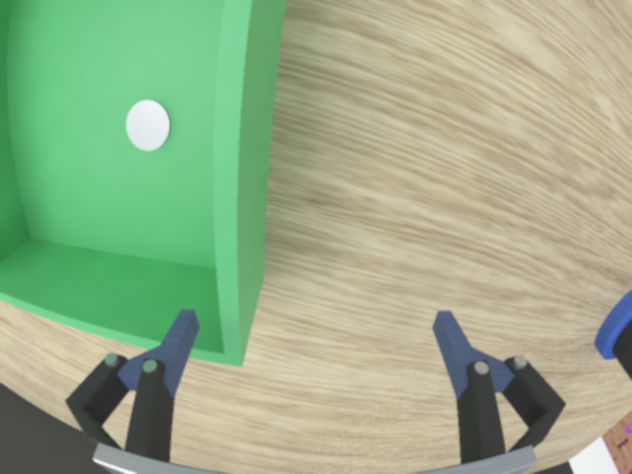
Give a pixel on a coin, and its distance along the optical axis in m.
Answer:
(148, 125), 0.126 m

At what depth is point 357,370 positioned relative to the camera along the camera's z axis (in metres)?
0.212

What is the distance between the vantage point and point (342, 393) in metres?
0.226

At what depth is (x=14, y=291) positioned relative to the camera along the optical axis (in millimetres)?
112

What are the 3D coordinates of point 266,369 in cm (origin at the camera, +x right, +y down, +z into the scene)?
(-3.7, 9.8, 21.2)

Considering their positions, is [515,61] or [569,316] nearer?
[515,61]

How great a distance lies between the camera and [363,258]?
0.166 meters

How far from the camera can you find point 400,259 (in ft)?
0.544

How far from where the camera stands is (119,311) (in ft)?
0.403

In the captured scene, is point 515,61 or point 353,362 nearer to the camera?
point 515,61

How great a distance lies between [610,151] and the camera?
128 millimetres

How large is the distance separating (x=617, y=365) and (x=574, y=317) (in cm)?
21.9

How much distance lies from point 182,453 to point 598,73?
0.555m

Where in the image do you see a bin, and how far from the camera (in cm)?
(119, 200), 14.7 cm

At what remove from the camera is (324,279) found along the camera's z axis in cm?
17.2

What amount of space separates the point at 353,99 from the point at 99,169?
0.138 m

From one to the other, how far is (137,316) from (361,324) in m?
0.130

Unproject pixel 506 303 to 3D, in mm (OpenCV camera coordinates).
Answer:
(132, 46, 182)

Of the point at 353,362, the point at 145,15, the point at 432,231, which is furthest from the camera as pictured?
the point at 353,362
